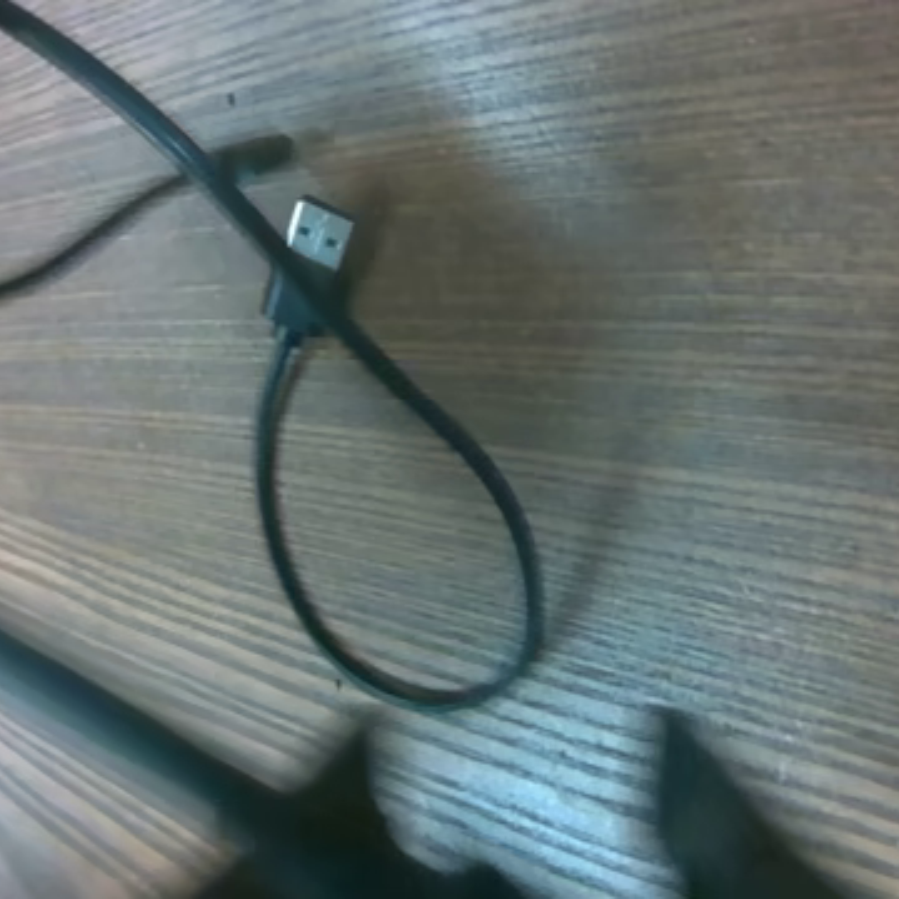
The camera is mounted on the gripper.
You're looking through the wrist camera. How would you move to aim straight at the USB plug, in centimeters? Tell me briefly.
I'd say 4.7 centimeters to the left and 4.1 centimeters up.

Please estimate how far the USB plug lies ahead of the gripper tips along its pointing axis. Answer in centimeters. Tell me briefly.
Roughly 11.4 centimeters ahead of the tips.

